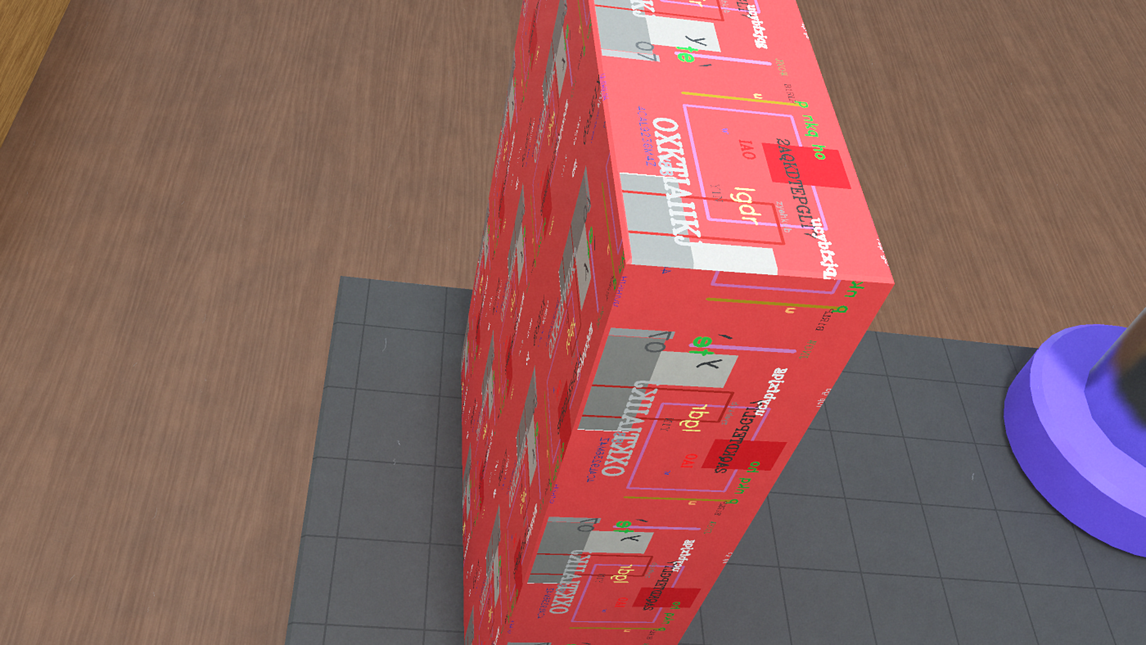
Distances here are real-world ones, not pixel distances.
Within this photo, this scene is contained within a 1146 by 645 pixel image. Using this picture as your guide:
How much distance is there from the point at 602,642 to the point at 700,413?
4.67 inches

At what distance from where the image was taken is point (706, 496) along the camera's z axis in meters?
0.27

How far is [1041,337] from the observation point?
1.97 meters

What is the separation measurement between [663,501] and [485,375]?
0.16 meters

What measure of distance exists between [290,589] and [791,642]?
3.519ft

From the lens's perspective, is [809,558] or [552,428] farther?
[809,558]

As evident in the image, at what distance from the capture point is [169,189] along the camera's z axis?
5.953 feet

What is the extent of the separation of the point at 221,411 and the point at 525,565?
135.8 cm

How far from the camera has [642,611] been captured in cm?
31.4

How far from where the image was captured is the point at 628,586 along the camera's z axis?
0.988ft

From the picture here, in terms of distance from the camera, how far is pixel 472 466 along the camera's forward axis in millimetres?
440

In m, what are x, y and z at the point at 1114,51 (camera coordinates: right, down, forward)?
(1.321, -0.662, 2.680)

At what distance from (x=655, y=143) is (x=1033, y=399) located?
0.38 m

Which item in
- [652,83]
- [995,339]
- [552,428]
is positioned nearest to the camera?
[652,83]

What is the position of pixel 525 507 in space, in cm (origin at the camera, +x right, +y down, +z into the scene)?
(-1.3, 5.0, 29.9)

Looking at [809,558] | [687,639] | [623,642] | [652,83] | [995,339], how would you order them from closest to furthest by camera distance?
[652,83]
[623,642]
[687,639]
[809,558]
[995,339]

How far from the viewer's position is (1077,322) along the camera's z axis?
201.6 cm

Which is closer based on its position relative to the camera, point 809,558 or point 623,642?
point 623,642

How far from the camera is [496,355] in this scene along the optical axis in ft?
1.26

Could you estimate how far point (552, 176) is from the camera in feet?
0.95

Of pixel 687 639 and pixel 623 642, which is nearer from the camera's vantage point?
pixel 623 642

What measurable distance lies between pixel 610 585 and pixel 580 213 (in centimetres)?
11.0

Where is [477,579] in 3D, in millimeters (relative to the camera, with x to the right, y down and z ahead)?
(-35, 94, 399)
